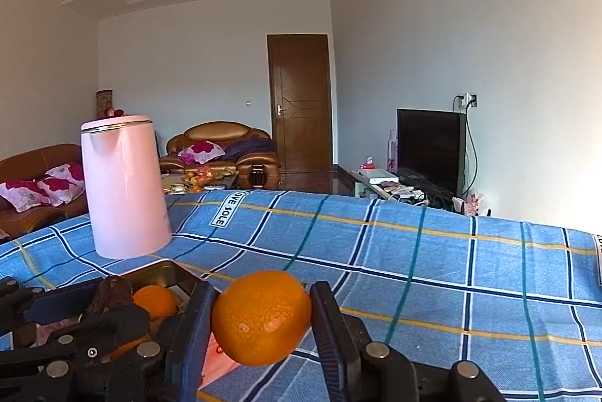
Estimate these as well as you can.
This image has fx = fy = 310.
Relative to the orange @ [259, 319], the blue checked cloth @ [504, 295] is on the right in the image.
The displacement taking the orange @ [259, 319] to the black TV @ [431, 138], expressed in the camera's left/right, up/down and forward/back, is 39 inches right, 18 inches up and 58 inches forward.
Pushing the black TV @ [431, 138] to the blue checked cloth @ [504, 295] moves it, in depth from the camera, closer
Vertical direction in the photo, the blue checked cloth @ [504, 295] to the black TV @ [431, 138]: up.
